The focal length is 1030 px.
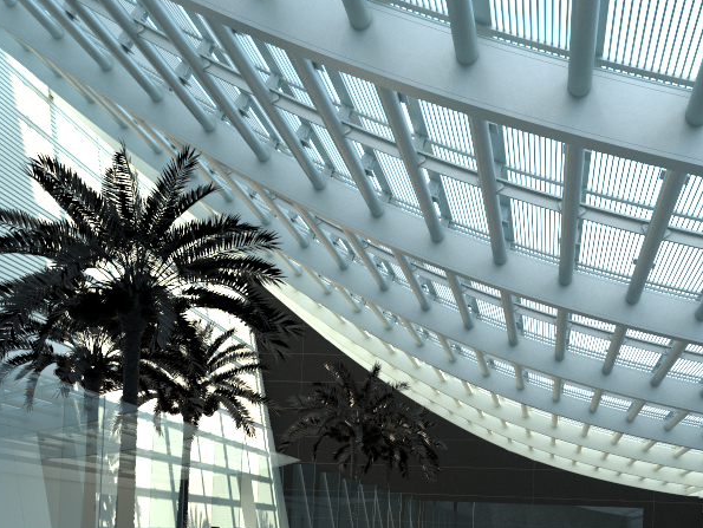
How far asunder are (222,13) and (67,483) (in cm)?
524

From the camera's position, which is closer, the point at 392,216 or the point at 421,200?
the point at 421,200

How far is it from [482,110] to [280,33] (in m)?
1.85

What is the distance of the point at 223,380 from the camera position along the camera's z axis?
29.9 m

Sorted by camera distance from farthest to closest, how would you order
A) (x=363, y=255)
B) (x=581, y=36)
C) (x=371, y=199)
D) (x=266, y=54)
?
1. (x=363, y=255)
2. (x=371, y=199)
3. (x=266, y=54)
4. (x=581, y=36)

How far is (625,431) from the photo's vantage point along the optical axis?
83.9ft

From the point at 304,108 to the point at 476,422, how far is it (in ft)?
89.4

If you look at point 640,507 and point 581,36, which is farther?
point 640,507

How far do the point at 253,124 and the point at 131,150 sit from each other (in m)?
7.95

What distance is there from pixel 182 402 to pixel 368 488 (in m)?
6.18

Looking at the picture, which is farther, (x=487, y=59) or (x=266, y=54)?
(x=266, y=54)

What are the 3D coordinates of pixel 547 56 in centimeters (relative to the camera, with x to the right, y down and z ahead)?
(161, -165, 898)

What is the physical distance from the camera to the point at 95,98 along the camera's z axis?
21.9m

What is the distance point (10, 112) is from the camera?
27923 millimetres

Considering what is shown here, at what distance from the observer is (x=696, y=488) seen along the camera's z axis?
128ft

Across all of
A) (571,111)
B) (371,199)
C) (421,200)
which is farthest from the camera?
(371,199)

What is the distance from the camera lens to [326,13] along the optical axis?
9.34 metres

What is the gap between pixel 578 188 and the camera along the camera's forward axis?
35.5 ft

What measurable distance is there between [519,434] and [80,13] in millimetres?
27435

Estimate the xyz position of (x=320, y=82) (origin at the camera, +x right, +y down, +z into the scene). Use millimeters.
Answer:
(-309, -1813, 11360)

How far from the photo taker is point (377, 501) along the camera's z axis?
31.5 meters

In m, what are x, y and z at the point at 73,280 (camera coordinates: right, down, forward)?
(-4.33, 0.29, 16.58)

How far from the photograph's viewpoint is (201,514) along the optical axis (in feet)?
51.0
